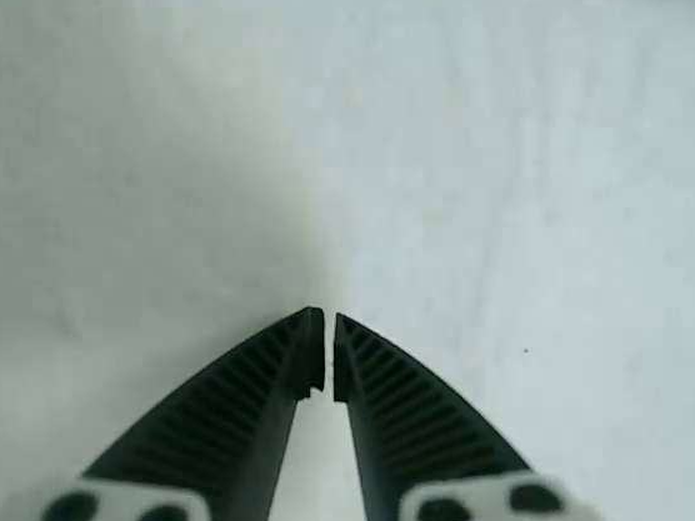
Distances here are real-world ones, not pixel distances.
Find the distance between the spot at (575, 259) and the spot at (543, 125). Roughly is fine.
about 3 centimeters

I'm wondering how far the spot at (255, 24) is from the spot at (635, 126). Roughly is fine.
about 9 centimeters

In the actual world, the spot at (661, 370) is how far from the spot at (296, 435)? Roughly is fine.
about 9 centimeters

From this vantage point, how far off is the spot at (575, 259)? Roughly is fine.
about 13 centimeters

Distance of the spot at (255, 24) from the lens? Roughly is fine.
about 12 centimeters

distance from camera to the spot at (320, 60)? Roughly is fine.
about 12 centimeters

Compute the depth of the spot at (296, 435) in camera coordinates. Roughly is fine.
about 13 centimeters

